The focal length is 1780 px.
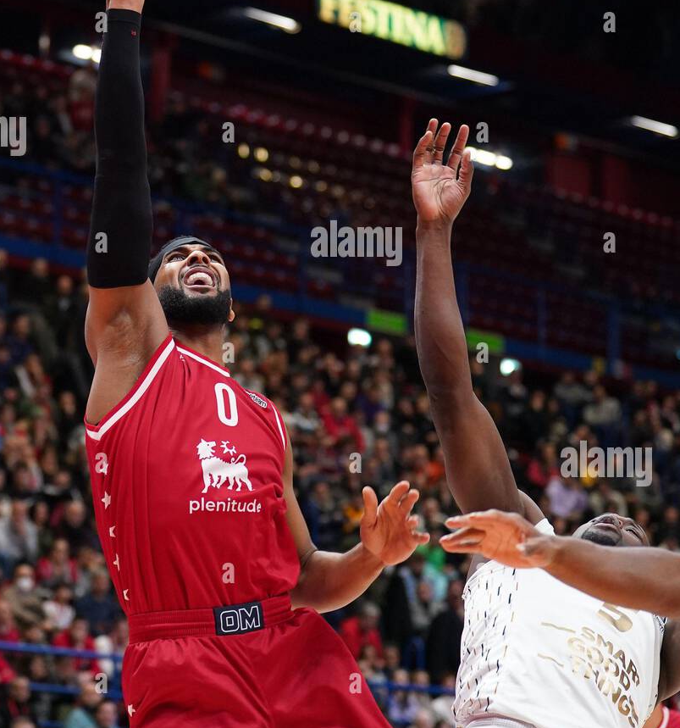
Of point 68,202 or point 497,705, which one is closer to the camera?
point 497,705

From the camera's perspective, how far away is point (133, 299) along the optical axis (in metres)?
4.92

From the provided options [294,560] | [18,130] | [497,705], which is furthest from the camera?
[18,130]

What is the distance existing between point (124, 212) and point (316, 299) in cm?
1565

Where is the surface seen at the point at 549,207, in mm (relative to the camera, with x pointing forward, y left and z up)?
(25662, -3031, 2268)

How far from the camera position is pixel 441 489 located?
56.0 feet

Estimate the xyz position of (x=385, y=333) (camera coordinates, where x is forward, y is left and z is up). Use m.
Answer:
(20.58, -0.53, 0.35)

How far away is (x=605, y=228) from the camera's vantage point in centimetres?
2592

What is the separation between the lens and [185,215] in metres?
19.3

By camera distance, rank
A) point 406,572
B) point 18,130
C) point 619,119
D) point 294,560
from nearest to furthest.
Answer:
point 294,560 < point 406,572 < point 18,130 < point 619,119

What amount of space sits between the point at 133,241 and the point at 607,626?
1.62 meters

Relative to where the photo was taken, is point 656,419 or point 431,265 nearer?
point 431,265

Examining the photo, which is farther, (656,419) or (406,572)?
(656,419)

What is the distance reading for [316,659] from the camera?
4.86 metres

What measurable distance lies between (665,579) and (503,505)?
84 centimetres

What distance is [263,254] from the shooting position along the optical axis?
20489 mm

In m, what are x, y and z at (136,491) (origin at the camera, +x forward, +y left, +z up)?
(4.80, 0.55, -0.34)

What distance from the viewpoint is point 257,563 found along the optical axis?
4.84 meters

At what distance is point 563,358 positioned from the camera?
22.3m

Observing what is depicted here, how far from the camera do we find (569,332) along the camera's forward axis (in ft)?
75.8

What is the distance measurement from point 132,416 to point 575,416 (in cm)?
1555

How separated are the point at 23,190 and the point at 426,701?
7311 millimetres

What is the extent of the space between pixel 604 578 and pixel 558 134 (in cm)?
2473
